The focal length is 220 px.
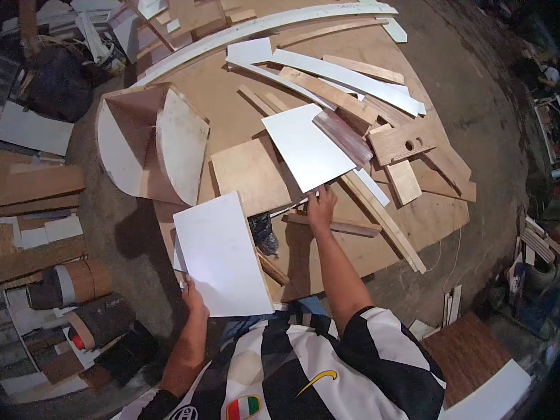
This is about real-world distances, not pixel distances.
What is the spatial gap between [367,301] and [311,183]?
0.36 metres

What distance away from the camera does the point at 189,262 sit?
62.5 centimetres

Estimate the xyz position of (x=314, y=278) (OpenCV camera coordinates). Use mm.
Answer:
(119, 233, 701)

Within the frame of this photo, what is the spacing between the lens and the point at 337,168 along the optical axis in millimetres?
645

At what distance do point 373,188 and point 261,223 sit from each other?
392mm

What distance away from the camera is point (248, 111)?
708 mm

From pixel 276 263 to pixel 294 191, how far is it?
0.810 ft

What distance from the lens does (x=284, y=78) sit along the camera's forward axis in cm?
67.6

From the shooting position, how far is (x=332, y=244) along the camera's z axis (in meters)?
0.55

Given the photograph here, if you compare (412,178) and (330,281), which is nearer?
(330,281)

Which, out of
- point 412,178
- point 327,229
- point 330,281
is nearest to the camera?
point 330,281

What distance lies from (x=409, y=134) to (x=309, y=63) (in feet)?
1.49

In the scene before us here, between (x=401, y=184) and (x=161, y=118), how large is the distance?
0.75 meters

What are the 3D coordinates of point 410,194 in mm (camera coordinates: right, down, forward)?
(454, -49, 647)

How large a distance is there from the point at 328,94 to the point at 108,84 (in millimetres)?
2648

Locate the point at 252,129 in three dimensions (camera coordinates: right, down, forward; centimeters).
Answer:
(-9.4, -28.2, 71.6)

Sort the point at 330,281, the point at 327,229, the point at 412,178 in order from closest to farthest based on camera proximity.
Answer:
the point at 330,281 < the point at 327,229 < the point at 412,178

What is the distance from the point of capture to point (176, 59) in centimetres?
67.9

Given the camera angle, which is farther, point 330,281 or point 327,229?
point 327,229

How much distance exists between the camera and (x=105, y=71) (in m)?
1.41

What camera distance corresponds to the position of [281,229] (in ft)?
2.33

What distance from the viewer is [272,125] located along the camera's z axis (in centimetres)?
63.6
